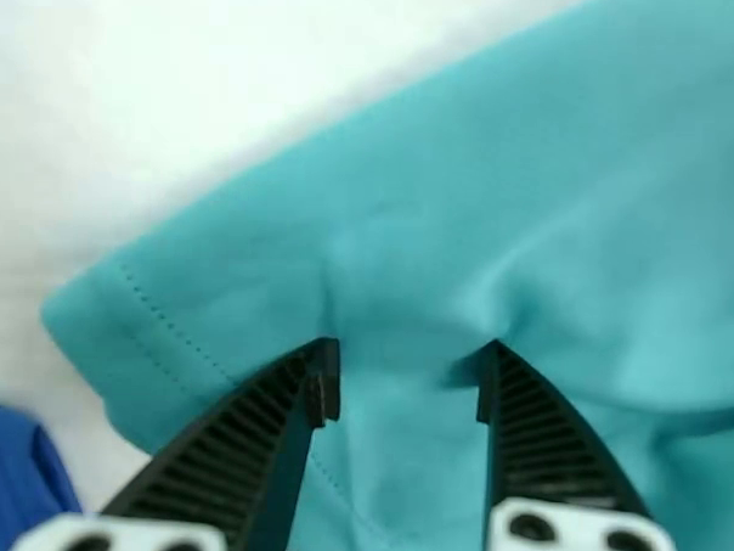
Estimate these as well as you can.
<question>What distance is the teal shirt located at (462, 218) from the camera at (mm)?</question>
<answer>105 millimetres</answer>
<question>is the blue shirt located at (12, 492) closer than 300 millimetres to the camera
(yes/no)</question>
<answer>Yes</answer>
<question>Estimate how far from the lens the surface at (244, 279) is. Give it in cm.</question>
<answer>10.5 centimetres</answer>
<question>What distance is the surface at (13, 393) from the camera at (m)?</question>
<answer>0.118 metres</answer>
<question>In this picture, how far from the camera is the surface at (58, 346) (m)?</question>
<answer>0.107 metres</answer>
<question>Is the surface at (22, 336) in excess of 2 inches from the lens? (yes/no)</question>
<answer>Yes</answer>
